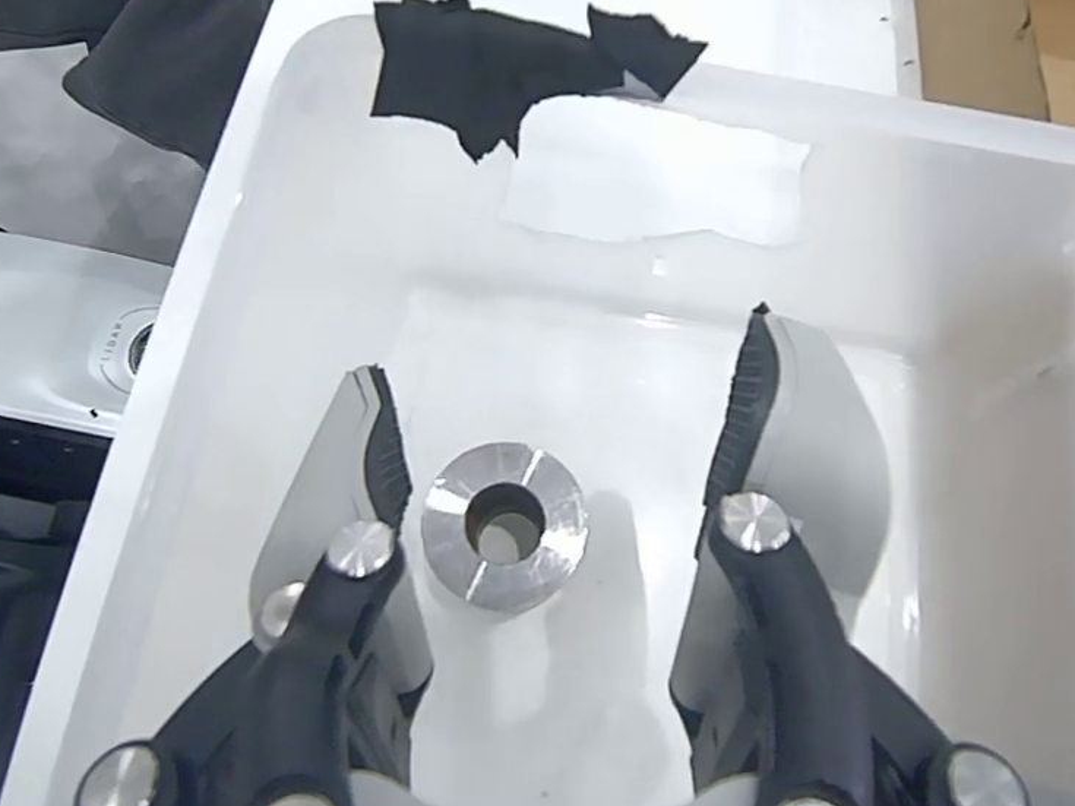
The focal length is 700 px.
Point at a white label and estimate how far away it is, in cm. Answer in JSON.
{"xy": [653, 185], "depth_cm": 17.4}
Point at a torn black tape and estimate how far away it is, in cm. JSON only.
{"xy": [490, 62], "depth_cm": 14.7}
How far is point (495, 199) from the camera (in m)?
0.190
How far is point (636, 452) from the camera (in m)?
0.219
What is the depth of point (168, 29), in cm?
39.8
